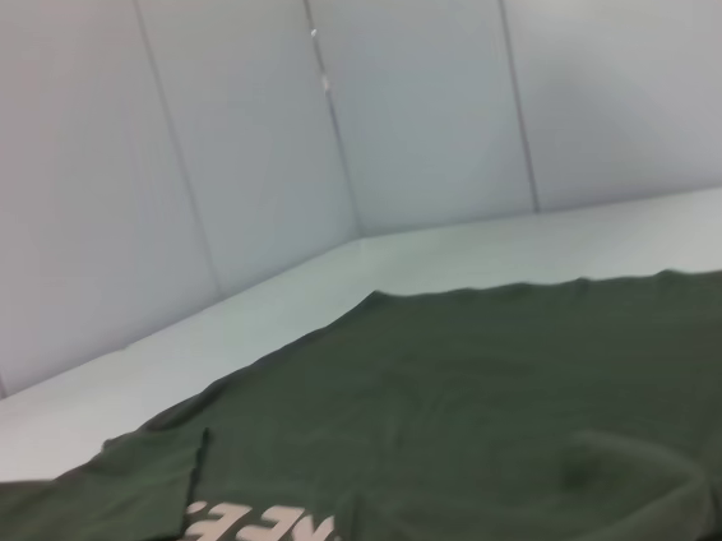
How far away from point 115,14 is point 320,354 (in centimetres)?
66.9

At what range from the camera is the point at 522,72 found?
126.0 centimetres

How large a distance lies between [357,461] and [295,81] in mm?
1076

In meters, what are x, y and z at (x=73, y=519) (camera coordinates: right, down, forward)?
(-0.194, 0.169, 0.526)

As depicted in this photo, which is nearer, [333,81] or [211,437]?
[211,437]

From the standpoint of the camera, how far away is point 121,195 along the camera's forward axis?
3.763 feet

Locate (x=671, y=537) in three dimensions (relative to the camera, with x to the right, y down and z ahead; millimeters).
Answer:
(139, 119, 343)

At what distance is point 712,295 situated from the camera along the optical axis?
2.205 feet

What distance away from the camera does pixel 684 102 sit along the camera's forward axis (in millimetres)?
1124

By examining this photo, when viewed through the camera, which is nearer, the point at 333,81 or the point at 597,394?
the point at 597,394

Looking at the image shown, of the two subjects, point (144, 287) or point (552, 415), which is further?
point (144, 287)

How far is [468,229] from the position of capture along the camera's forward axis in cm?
134.7

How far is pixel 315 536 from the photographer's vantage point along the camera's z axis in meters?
0.425

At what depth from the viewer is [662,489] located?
0.383m

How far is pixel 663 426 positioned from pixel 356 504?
0.604 ft

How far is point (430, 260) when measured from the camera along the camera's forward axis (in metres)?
1.157

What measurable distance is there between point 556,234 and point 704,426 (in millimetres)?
692
